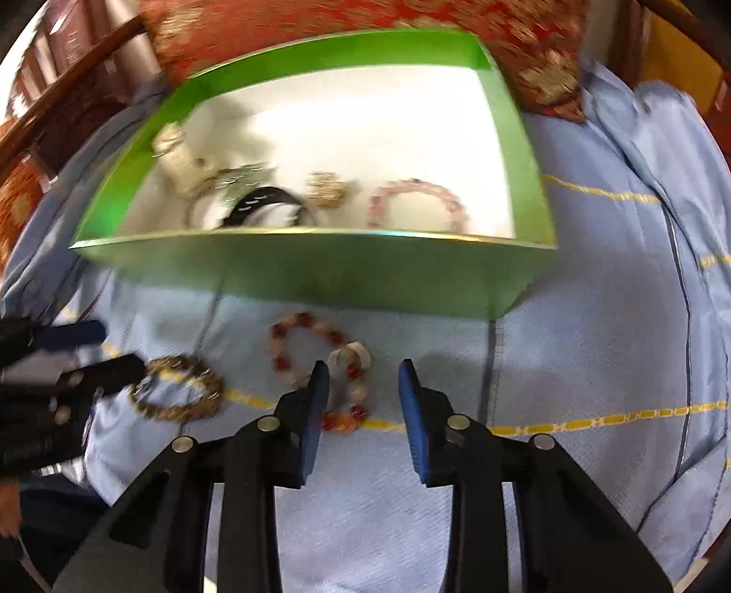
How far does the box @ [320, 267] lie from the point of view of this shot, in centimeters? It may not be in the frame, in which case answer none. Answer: Along the camera's viewing axis, the box @ [320, 267] is 10.8 centimeters out.
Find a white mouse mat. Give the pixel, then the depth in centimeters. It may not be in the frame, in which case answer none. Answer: none
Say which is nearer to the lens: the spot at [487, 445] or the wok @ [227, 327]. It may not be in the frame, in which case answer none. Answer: none
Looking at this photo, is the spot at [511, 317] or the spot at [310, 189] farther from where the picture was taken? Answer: Of the spot at [511, 317] and the spot at [310, 189], the one farther from the camera is the spot at [310, 189].
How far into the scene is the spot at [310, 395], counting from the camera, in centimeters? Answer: The spot at [310, 395] appears at a camera distance of 9.4 centimeters.
